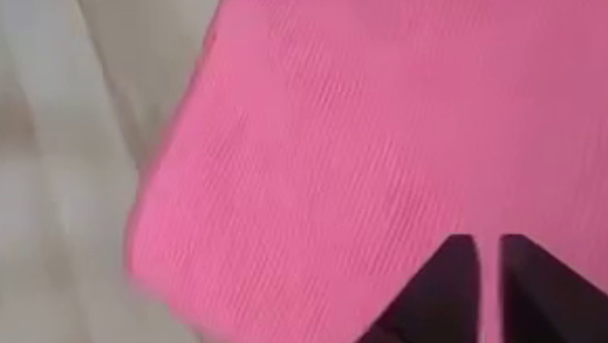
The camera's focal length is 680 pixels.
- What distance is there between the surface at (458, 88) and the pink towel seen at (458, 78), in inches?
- Approx. 0.1 inches
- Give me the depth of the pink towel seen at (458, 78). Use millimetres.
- Approx. 177 millimetres
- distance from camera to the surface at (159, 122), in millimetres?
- Approx. 266 millimetres
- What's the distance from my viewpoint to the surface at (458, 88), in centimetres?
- Approx. 17.7 centimetres
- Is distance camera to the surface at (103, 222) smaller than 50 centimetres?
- Yes
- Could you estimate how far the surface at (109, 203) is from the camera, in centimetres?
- Approx. 27.6 centimetres
